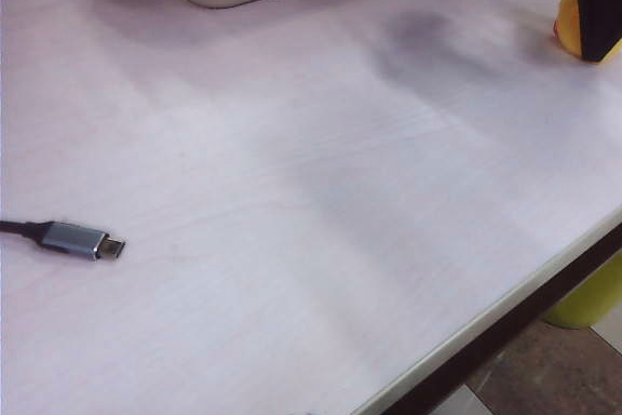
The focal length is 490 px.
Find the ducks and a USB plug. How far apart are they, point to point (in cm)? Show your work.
Ducks: pixel (565, 26), depth ≈ 28.6 cm
USB plug: pixel (81, 241), depth ≈ 18.4 cm
Offset across the image ≈ 25.6 cm
Depth offset = 28.6 − 18.4 = 10.2 cm
Total distance = √(offset across the image² + depth offset²) = √(25.6² + 10.2²) = 27.6 cm
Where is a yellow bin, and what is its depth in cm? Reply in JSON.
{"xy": [620, 276], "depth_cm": 85.8}
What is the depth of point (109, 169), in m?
0.22
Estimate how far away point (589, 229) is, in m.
0.21
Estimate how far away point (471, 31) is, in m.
0.30
